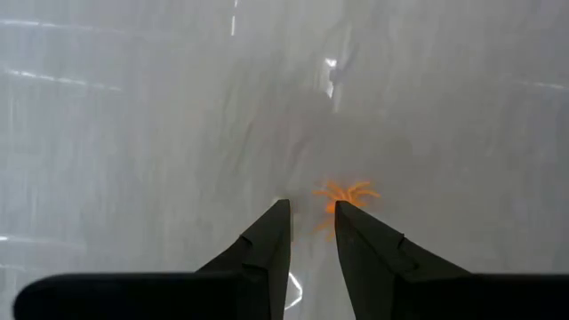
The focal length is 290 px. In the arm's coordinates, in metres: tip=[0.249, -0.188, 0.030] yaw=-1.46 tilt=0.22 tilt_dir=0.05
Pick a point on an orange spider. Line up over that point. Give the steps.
Orange spider: pixel (354, 192)
Going straight down, the gripper lands at: (306, 192)
Gap right in the image ≈ 0.023 m
Gap up in the image ≈ -0.001 m
Image right, in the arm's axes = (cos(yaw), sin(yaw)) = (cos(-1.46), sin(-1.46)) = (0.111, -0.994)
Image up, in the arm's axes = (-sin(yaw), cos(yaw)) = (0.994, 0.111)
Move = gap right × image right + gap up × image up = 0.023 × (0.111, -0.994) + (-0.001) × (0.994, 0.111) = (0.002, -0.023) m
Goal = tip + move = (0.249, -0.188) + (0.002, -0.023) = (0.251, -0.211) m
Length of the move = √(0.002² + (-0.023)²) = 0.023 m
Lined up to begin with (within 0.02 m)? 0.023 ≥ 0.02, so no
